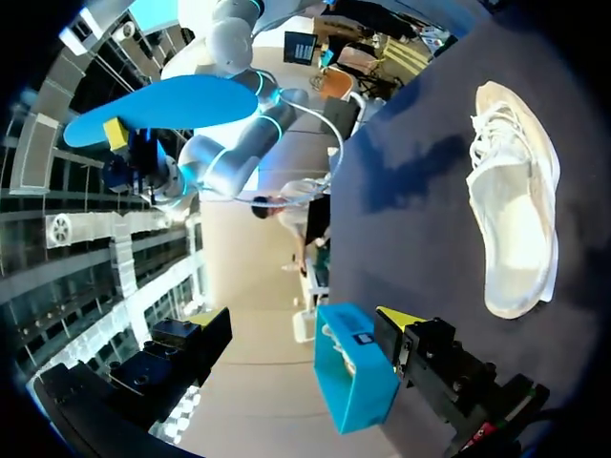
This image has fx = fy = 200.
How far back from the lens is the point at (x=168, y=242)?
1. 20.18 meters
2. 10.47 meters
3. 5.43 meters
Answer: 3.
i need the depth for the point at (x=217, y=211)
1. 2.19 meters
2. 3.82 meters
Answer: 1.
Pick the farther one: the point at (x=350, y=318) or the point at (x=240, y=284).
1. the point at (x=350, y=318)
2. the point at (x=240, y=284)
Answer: 2.
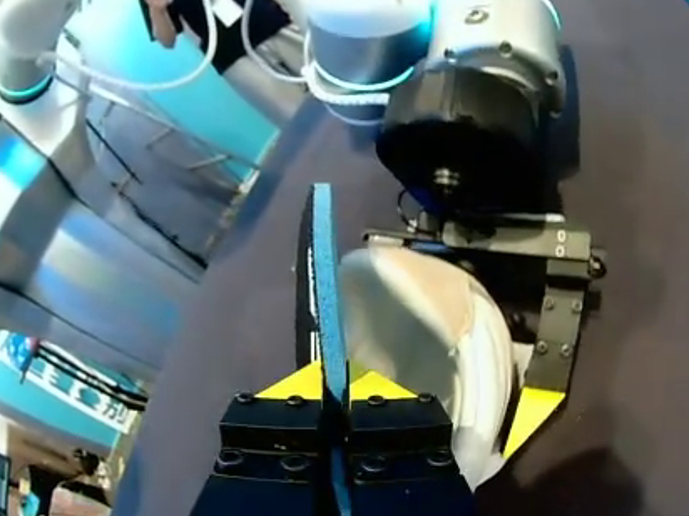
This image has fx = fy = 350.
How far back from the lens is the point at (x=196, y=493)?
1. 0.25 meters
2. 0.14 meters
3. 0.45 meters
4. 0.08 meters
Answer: 1.
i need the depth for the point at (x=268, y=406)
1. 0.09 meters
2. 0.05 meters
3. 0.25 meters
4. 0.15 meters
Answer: 1.
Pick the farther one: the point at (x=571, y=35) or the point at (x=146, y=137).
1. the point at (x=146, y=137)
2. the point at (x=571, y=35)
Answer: 1.
